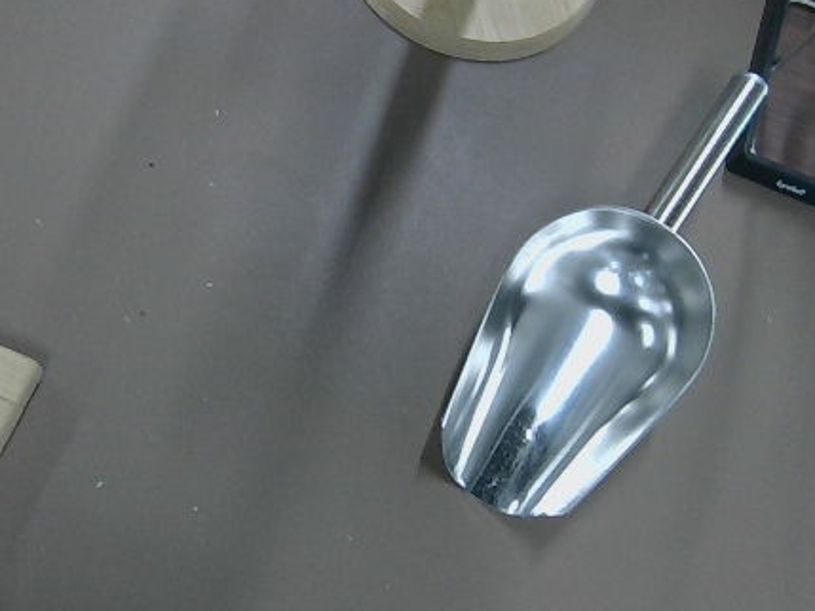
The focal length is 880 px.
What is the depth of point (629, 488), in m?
0.415
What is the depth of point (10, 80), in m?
0.435
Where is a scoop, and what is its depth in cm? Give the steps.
Location: (597, 325)
Opposite edges: (526, 242), (711, 334)
Size in the image = √((711 − 526)² + (334 − 242)²) = 207 px
Actual size ≈ 9.6 cm
Distance = focal length × actual size ÷ size in the image = 880 × 9.6 ÷ 207 = 40.8 cm
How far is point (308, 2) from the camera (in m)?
0.470
